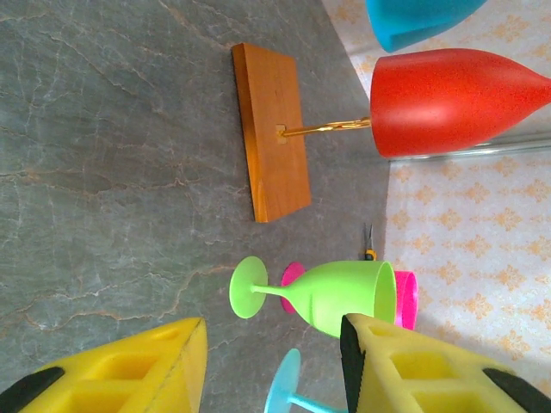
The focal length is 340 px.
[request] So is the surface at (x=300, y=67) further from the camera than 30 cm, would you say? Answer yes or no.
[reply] yes
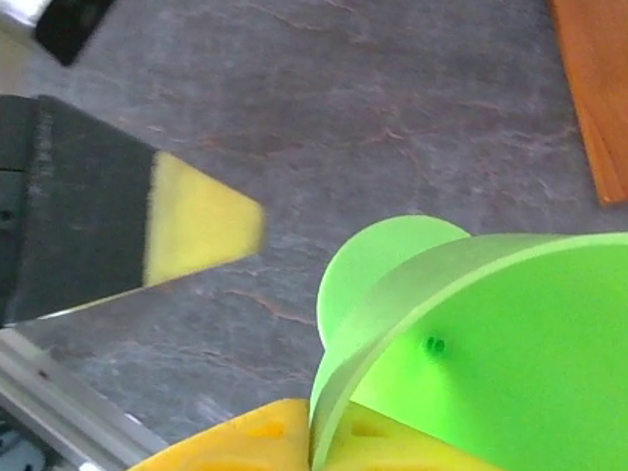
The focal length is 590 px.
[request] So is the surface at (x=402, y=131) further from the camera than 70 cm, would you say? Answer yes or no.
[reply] no
